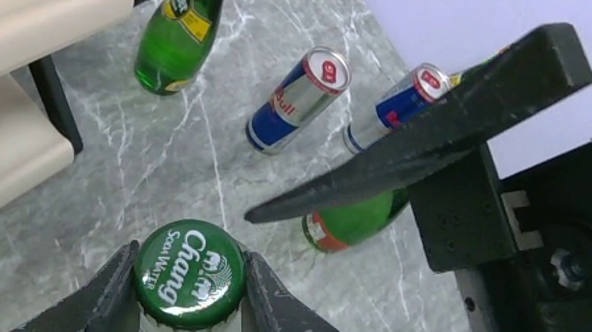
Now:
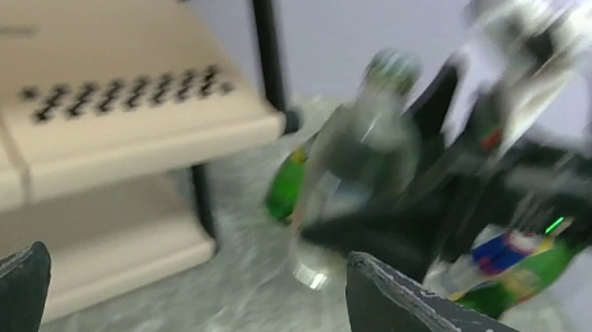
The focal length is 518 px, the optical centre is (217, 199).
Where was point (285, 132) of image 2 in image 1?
out of view
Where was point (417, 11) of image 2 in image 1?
out of view
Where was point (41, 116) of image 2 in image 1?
out of view
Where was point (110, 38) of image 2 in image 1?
out of view
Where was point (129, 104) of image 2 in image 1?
out of view
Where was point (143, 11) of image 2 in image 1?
out of view
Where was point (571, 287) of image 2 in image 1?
hidden
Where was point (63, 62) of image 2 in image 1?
out of view
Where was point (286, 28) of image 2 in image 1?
out of view
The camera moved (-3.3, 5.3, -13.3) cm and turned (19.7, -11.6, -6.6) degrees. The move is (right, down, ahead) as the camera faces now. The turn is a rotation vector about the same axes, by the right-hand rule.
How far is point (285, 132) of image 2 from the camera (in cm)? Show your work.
Same point in image 1: out of view, so can't triangulate
Depth by eye ≈ 47.7 cm
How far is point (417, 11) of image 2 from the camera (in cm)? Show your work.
Same point in image 1: out of view, so can't triangulate
Depth by eye ≈ 85.9 cm
